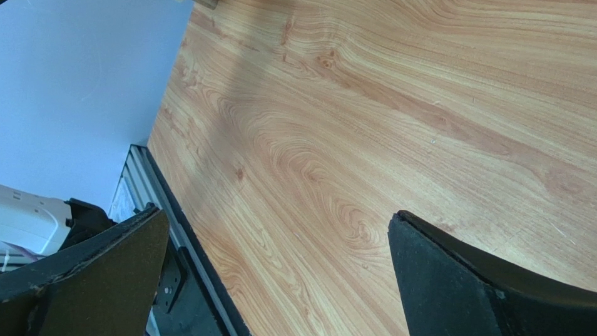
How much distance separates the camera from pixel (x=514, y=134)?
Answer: Pixel (x=514, y=134) lies at roughly 24.2 centimeters from the camera.
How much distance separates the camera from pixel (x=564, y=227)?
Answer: Pixel (x=564, y=227) lies at roughly 21.4 centimeters from the camera.
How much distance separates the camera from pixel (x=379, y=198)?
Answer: Pixel (x=379, y=198) lies at roughly 30.9 centimeters from the camera.
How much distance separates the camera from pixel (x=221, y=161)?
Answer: Pixel (x=221, y=161) lies at roughly 51.3 centimeters from the camera.
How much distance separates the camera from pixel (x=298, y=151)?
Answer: Pixel (x=298, y=151) lies at roughly 39.6 centimeters from the camera.
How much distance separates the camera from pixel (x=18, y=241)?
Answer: Pixel (x=18, y=241) lies at roughly 46.1 centimeters from the camera.
